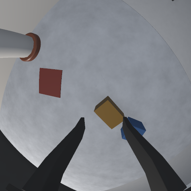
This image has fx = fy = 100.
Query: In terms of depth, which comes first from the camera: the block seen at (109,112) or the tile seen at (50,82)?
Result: The block.
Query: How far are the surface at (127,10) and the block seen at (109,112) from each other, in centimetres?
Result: My estimate is 27.0 centimetres.
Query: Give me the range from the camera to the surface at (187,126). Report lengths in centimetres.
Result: I'd say 24.6 centimetres.
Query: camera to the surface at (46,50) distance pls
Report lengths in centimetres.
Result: Estimated at 24.4 centimetres.
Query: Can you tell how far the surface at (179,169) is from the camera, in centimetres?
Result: I'd say 112.8 centimetres.
